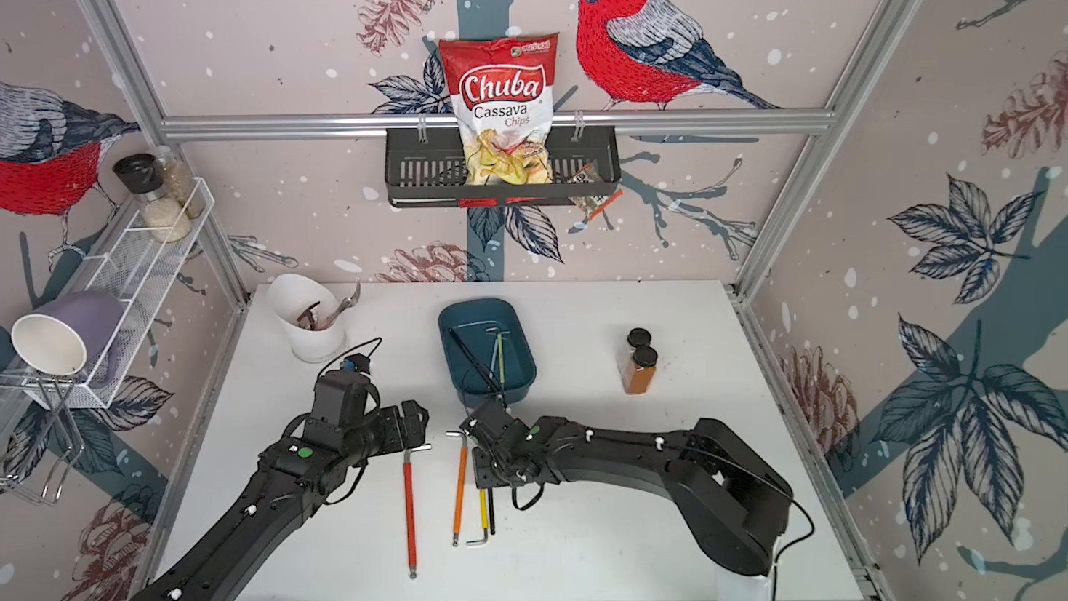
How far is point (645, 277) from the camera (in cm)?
126.3
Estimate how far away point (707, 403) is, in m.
1.04
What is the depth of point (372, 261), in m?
1.23
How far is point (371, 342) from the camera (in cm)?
65.5
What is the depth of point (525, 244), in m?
1.21
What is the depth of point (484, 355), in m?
1.11
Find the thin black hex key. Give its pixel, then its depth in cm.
(489, 383), 106.2 cm
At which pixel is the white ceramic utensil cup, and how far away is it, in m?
(307, 308), 1.049 m
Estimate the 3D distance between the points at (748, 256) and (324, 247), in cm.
96.7
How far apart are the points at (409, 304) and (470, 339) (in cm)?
20.1
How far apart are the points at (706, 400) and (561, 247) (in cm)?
45.3
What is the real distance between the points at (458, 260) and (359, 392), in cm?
64.6
